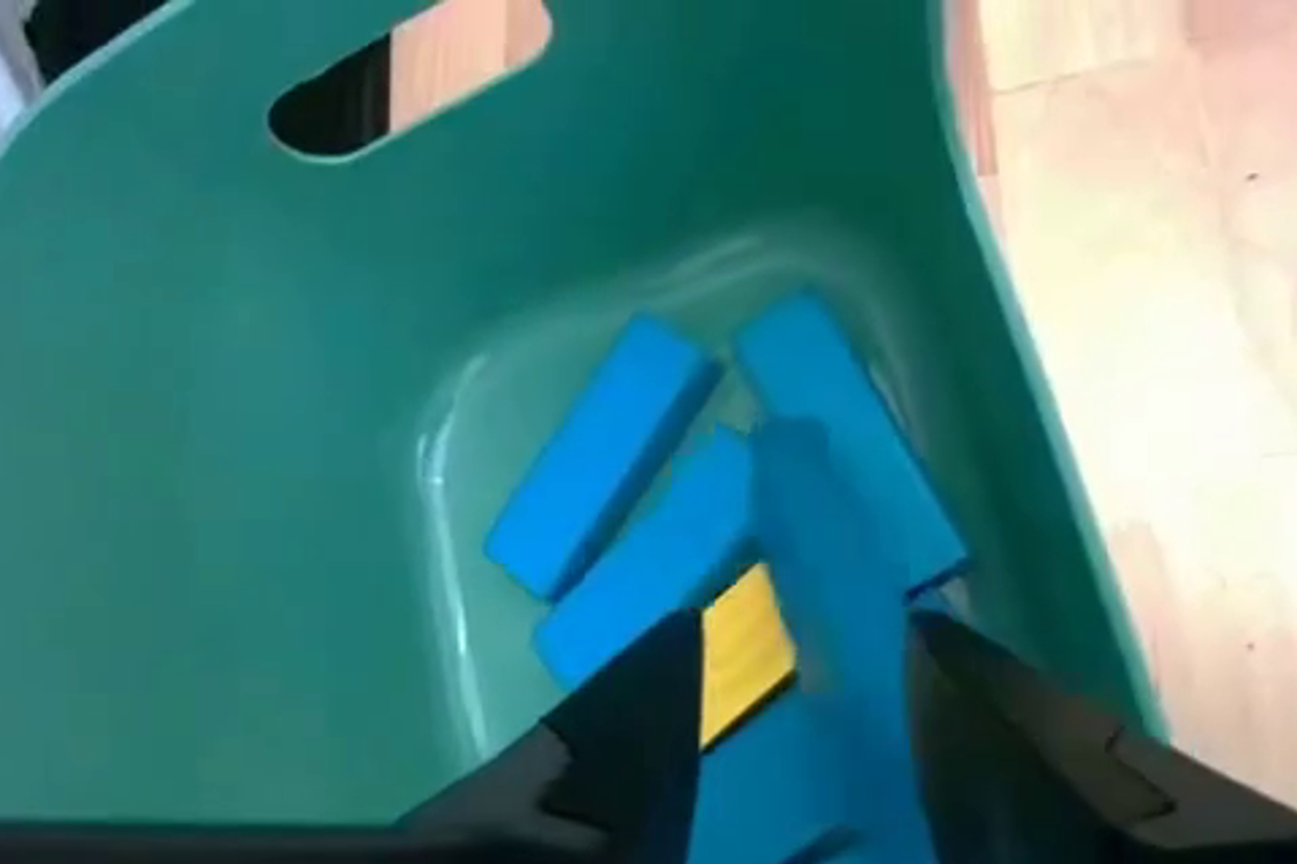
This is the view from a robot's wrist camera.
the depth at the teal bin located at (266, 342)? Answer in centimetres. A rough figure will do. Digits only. 20
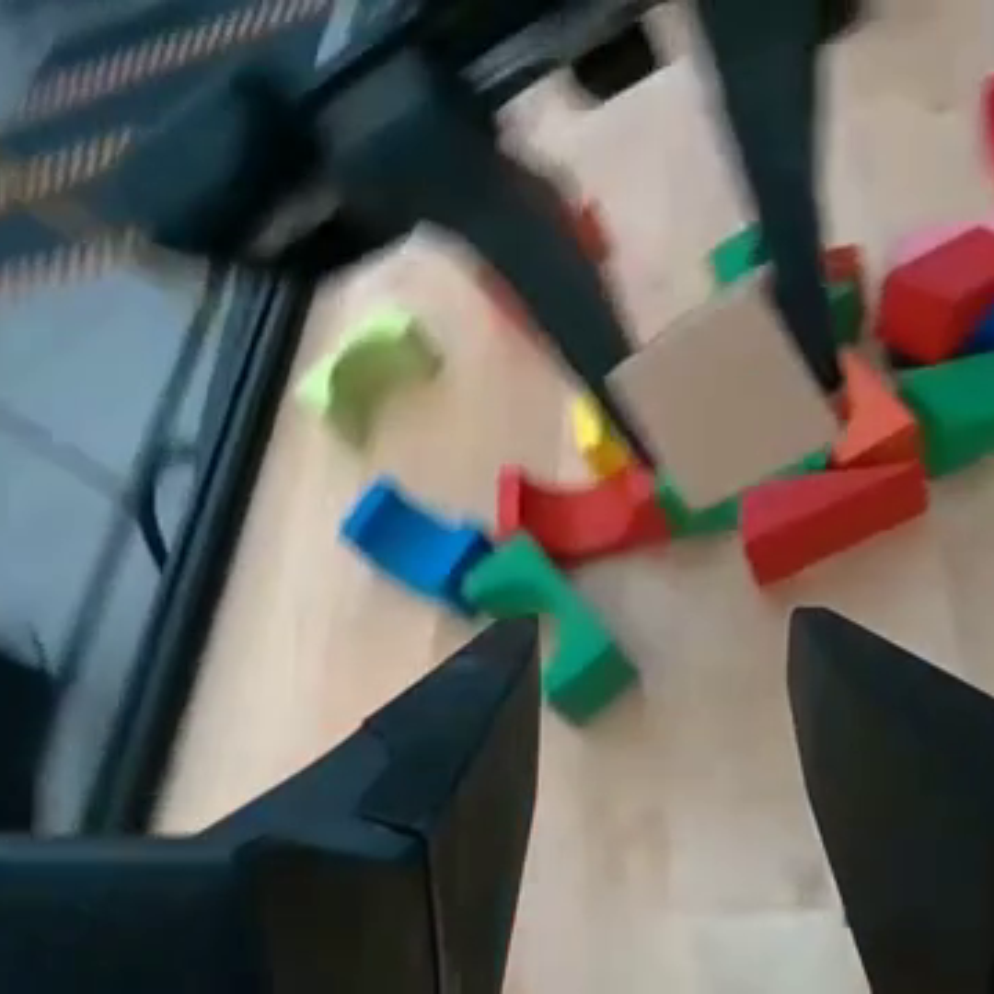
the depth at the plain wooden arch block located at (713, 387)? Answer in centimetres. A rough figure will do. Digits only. 15
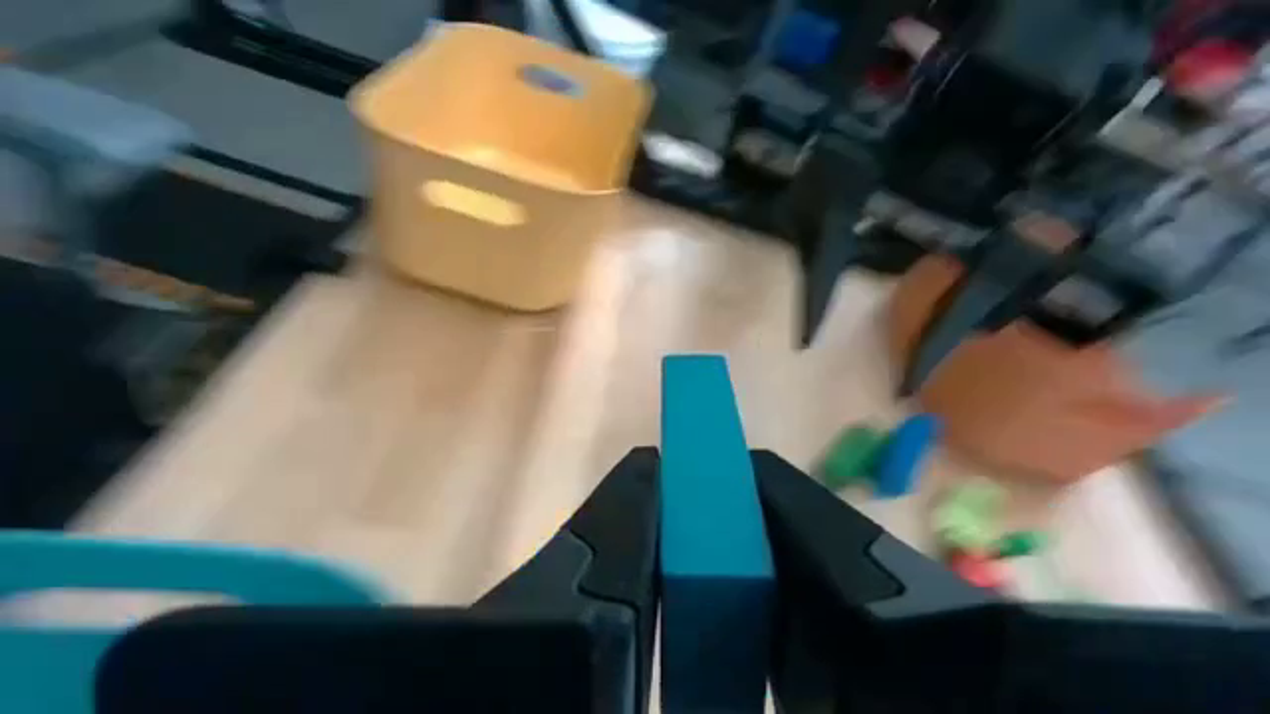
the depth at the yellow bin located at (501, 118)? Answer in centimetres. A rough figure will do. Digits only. 64
